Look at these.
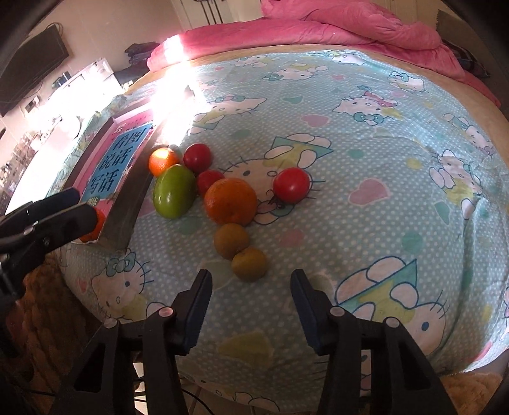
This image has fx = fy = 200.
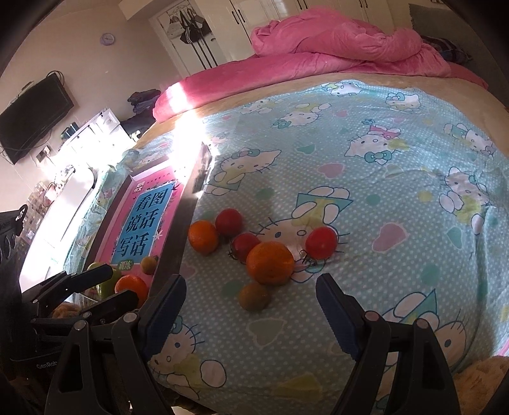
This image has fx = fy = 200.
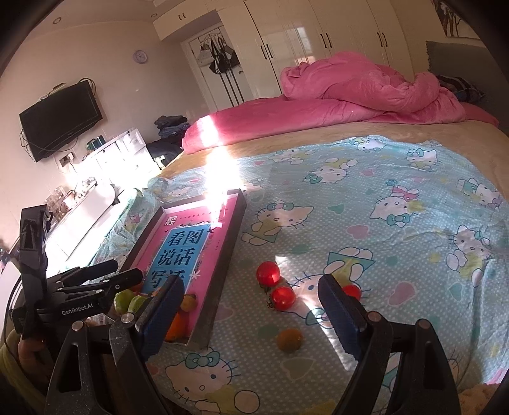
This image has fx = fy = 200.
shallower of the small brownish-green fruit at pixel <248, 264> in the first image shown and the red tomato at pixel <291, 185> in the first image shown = The small brownish-green fruit
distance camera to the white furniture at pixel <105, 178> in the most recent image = 113.0cm
